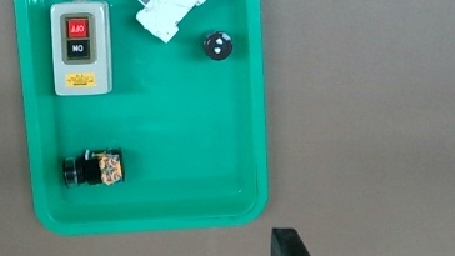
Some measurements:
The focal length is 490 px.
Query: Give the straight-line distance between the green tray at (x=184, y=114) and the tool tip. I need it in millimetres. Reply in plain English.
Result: approx 397 millimeters
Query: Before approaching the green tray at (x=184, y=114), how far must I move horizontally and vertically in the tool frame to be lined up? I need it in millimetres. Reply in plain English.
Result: You'd move 36 millimeters to the right and 39 millimeters down.
